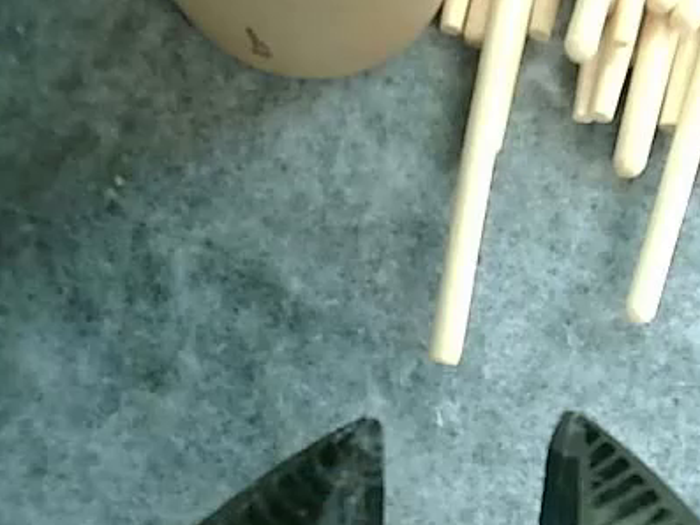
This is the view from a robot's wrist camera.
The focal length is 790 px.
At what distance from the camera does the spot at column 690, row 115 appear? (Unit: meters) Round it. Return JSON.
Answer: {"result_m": 0.14}
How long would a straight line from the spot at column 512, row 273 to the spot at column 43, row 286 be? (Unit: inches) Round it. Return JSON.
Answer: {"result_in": 3}
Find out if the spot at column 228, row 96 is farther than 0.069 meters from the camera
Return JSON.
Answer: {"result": true}
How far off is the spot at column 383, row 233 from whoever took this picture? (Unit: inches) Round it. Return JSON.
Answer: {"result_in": 5}
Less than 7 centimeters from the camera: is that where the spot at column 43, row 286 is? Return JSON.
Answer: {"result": false}
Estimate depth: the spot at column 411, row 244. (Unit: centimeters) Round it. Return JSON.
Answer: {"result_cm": 14}
